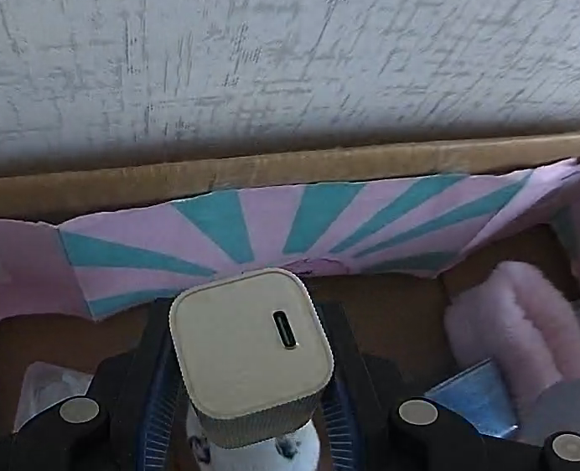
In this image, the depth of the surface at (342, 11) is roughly 11.3cm.
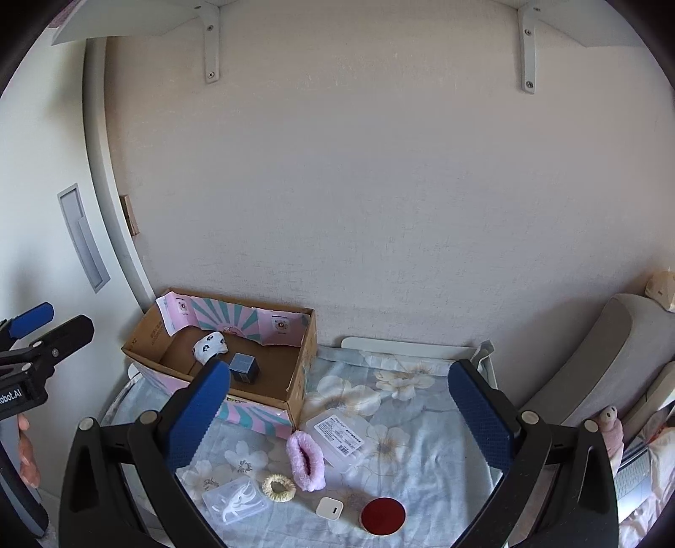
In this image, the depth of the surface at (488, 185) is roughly 27.0cm.
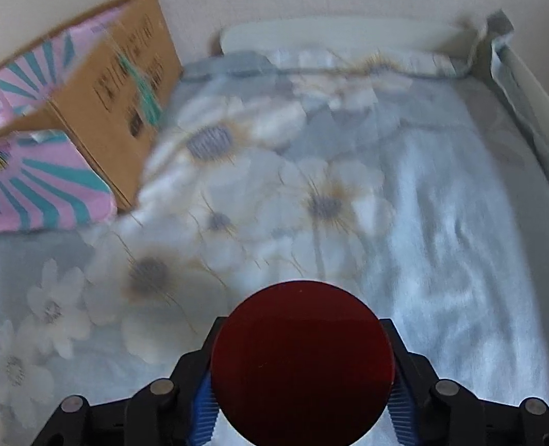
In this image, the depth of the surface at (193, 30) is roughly 26.6cm.
